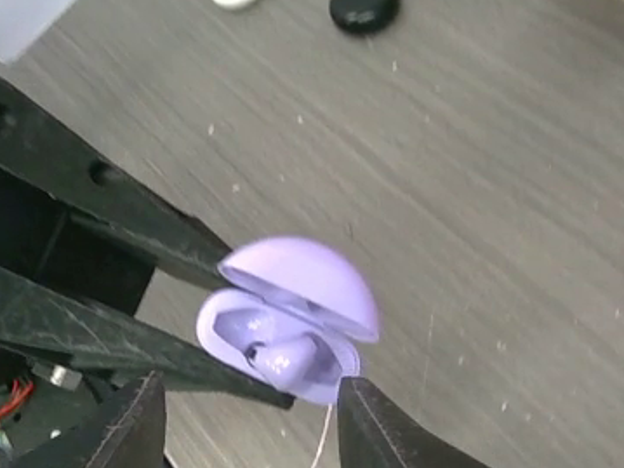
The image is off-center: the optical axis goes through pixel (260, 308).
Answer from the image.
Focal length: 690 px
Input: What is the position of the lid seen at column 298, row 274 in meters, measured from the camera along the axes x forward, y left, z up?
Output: (0.178, -0.010, 0.009)
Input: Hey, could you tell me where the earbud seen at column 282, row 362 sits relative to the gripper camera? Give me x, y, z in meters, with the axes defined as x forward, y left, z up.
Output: (0.186, -0.006, -0.015)
